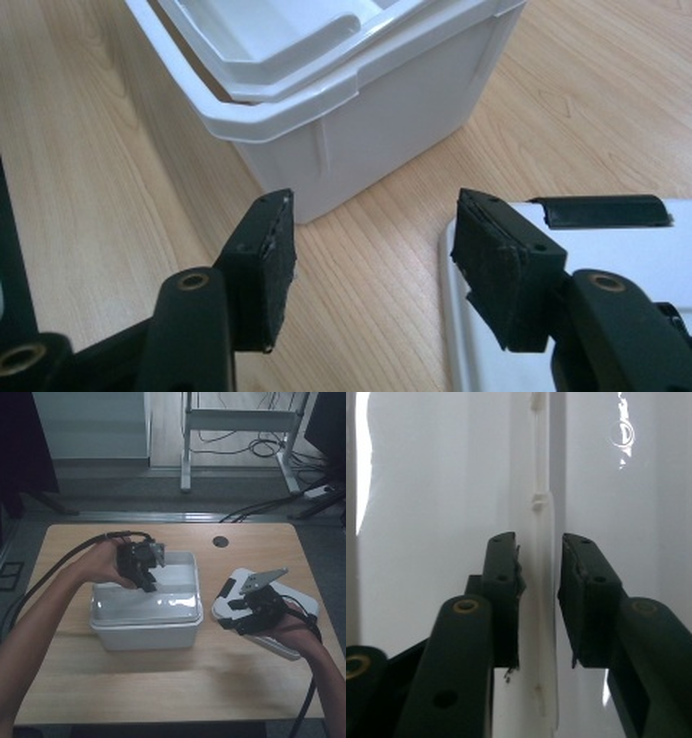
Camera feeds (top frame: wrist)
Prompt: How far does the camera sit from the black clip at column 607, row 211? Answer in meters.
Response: 0.204 meters

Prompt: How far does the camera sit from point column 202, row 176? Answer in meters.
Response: 0.259 meters

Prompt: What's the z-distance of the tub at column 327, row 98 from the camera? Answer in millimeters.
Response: 126 millimeters

